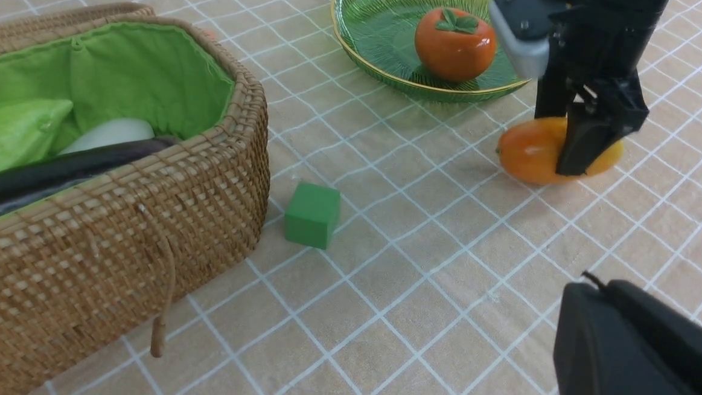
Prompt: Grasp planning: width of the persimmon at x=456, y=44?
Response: 89 mm

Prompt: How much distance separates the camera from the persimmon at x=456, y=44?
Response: 562 mm

